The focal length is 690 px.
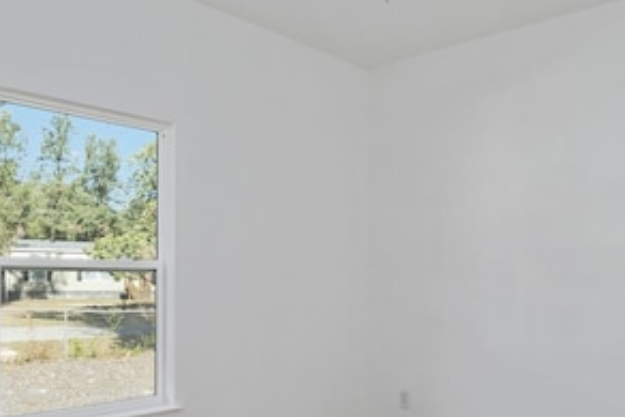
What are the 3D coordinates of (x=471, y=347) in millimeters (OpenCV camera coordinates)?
(985, 859, 4091)

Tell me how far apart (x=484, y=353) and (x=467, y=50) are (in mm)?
1874

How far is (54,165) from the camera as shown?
3.33 metres

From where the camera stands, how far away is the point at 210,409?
12.1 feet

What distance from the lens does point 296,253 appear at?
4.28 metres

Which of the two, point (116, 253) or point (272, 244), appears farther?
point (272, 244)

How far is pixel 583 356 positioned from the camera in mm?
3580

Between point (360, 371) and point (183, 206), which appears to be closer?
point (183, 206)

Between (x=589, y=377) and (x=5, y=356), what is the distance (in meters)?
2.89

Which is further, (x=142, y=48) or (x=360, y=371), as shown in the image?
(x=360, y=371)

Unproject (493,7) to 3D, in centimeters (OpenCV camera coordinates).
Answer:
(99, -108, 378)

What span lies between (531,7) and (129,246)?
2.48 meters

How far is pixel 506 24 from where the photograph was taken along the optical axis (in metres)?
4.01

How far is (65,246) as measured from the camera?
131 inches

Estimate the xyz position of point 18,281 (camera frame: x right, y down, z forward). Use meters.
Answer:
(-1.30, 0.33, 3.13)

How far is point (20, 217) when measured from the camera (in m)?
3.18

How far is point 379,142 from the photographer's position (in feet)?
15.6

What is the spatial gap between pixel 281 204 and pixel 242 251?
1.38 feet

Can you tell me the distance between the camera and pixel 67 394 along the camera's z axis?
3.26 meters

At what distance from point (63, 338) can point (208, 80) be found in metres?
1.57

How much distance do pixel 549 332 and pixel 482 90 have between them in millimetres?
1511
